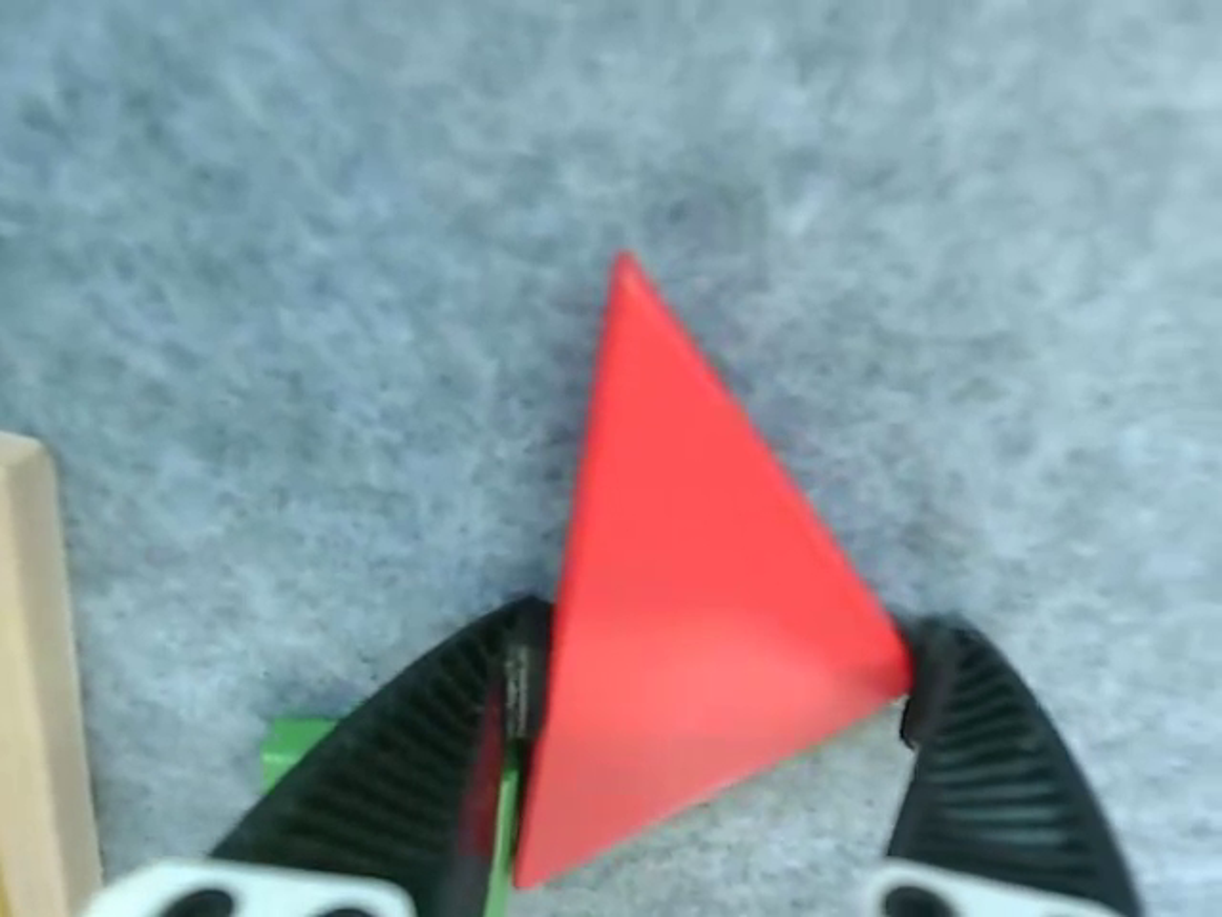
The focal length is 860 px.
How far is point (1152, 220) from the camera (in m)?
0.09
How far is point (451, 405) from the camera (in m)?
0.10
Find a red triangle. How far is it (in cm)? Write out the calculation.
Pixel: (722, 640)
Endpoints: (563, 569), (891, 622)
Size in pixels = √((891 - 563)² + (622 - 569)²) = 332 px
Real size ≈ 4.0 cm
Depth = focal length · real size / size in pixels = 860 · 4.0 / 332 = 10.4 cm
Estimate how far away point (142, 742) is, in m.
0.13
